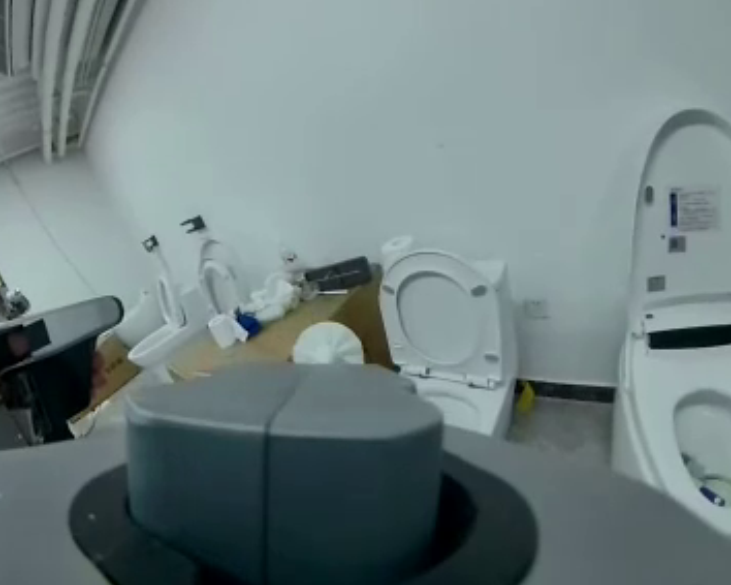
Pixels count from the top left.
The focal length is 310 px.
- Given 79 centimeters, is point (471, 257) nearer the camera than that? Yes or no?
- No.
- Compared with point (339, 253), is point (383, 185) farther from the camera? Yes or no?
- No.
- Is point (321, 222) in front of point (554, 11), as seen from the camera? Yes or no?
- No.
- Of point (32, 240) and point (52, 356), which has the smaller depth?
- Point (52, 356).
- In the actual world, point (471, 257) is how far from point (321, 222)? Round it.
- 66 centimeters.
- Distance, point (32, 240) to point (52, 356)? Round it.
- 413 centimeters.
